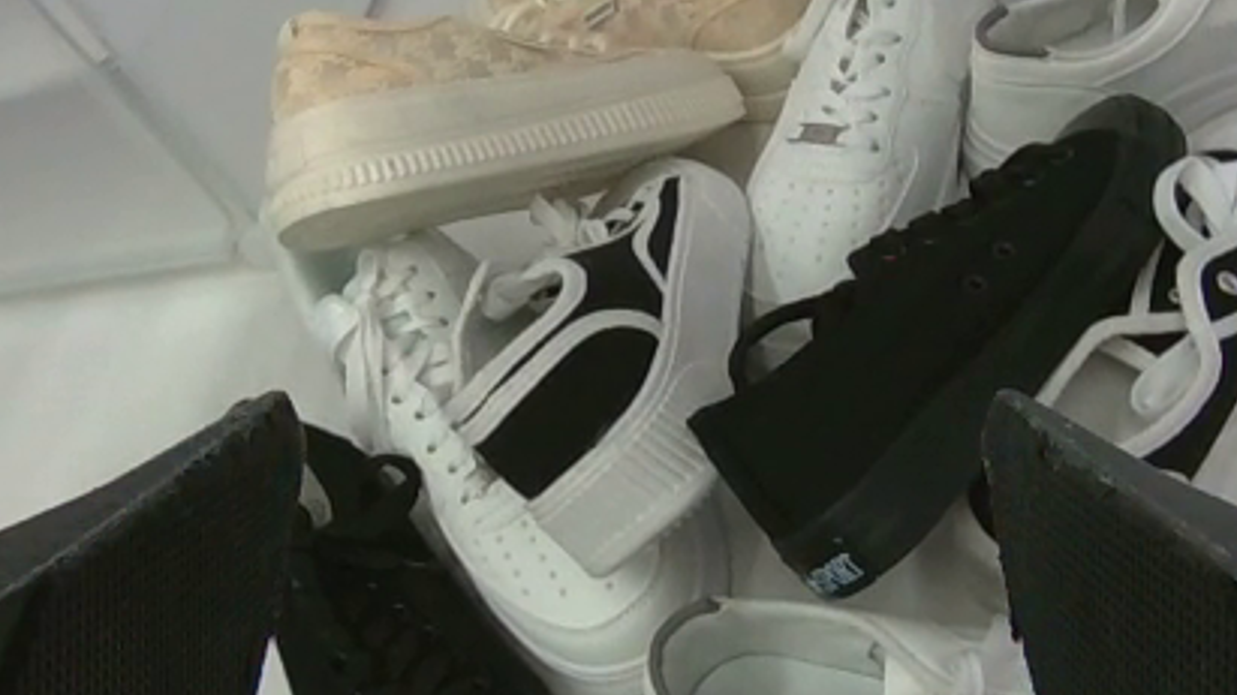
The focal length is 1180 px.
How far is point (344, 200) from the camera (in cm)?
44.0
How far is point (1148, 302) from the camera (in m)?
0.408
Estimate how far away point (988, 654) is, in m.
0.331
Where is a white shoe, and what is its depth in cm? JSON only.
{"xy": [1229, 13], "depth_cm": 48.3}
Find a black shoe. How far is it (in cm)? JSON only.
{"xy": [847, 449], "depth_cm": 35.7}
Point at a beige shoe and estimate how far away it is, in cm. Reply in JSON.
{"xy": [425, 121], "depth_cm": 46.0}
